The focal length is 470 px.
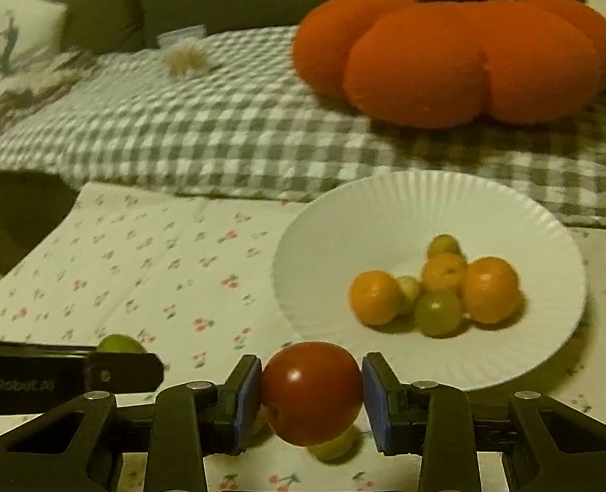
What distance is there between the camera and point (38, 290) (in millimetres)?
419

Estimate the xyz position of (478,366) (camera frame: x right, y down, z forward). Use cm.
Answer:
(9.8, 6.7, 24.5)

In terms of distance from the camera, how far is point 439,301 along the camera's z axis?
0.934 ft

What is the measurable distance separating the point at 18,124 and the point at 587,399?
0.967 meters

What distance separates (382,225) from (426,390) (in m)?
0.277

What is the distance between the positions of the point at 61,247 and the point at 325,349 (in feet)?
1.437

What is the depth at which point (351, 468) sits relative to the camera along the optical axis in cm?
23.8

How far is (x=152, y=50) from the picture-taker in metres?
1.029

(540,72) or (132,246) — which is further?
(132,246)

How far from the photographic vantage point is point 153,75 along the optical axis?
0.816 m

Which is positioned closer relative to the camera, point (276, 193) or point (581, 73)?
point (581, 73)

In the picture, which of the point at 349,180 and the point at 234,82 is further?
the point at 234,82

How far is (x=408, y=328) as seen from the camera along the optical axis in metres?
0.299

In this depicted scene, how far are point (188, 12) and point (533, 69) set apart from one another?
888 mm

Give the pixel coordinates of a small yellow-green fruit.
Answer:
(334, 447)

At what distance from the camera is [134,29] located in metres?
1.071

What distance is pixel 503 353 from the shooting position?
0.250 metres

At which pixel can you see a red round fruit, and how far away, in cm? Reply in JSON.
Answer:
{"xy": [311, 393], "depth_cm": 12.5}

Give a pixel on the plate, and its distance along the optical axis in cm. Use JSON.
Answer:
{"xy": [344, 220], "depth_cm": 36.7}

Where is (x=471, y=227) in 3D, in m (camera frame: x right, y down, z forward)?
(0.131, -0.015, 0.352)
